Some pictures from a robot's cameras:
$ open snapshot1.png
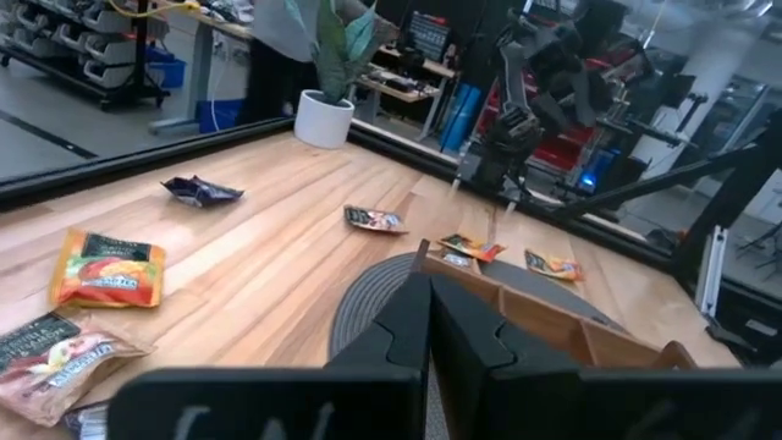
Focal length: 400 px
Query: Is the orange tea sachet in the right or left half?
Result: left
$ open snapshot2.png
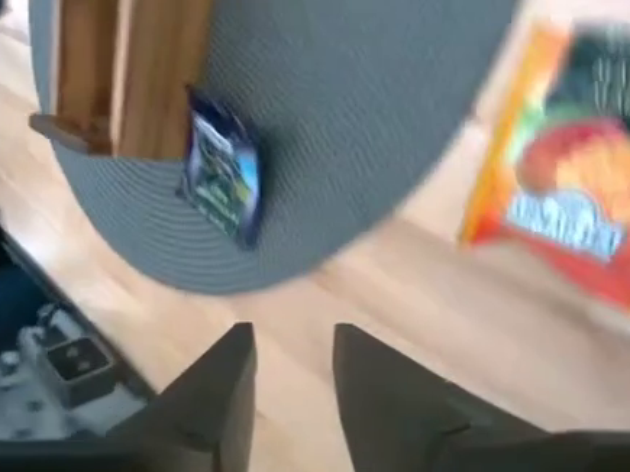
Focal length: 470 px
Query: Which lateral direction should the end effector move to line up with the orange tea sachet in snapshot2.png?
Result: right
